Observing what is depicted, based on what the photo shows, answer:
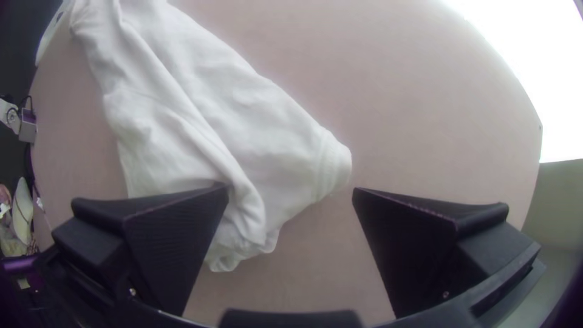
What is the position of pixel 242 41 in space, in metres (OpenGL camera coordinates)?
(-0.050, 0.097, -0.186)

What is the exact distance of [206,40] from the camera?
15.1 cm

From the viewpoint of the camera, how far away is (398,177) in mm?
166

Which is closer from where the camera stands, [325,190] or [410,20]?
[325,190]

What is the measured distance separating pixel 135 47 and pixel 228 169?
0.149m

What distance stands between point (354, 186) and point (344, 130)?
1.87 inches

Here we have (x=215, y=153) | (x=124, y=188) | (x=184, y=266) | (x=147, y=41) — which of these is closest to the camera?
(x=184, y=266)

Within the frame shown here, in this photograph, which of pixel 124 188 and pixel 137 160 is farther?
pixel 124 188

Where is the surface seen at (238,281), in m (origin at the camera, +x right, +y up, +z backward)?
(-0.050, -0.133, -0.158)

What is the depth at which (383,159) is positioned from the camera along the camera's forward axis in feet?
0.553

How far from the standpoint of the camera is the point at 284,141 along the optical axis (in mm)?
124

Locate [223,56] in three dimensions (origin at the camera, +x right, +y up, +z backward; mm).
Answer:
(-53, 65, -147)

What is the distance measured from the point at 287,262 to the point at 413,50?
0.243 metres

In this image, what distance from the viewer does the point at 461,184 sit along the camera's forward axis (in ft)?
0.531

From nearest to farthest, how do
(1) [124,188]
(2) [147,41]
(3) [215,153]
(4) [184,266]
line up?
(4) [184,266]
(3) [215,153]
(2) [147,41]
(1) [124,188]

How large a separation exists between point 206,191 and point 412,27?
0.829 ft

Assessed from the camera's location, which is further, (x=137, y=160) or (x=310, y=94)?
(x=310, y=94)

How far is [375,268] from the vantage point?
15.6 centimetres

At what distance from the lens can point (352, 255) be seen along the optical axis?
0.520 feet

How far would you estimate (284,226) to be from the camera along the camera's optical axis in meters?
0.164

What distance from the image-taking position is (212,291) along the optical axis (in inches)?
6.15

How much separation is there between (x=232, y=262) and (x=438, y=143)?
20.6 centimetres

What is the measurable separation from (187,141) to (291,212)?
0.080m
